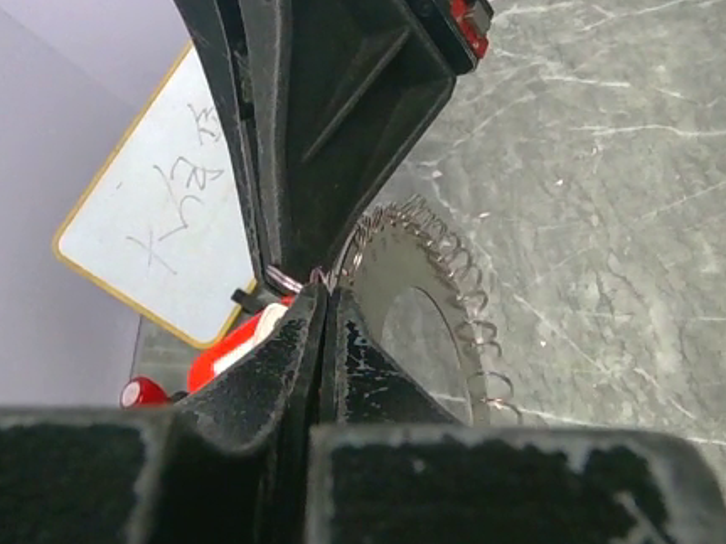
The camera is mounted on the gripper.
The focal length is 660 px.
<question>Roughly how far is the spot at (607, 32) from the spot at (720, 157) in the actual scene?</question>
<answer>17.0 cm</answer>
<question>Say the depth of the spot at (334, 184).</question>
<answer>18.1 cm</answer>
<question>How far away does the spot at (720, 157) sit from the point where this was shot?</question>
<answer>45.1 cm</answer>
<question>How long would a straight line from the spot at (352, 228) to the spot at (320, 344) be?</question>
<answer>8.0 cm</answer>
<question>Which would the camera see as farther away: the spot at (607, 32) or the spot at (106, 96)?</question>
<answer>the spot at (106, 96)</answer>
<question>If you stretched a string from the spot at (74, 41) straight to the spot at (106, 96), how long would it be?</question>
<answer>8.2 cm</answer>
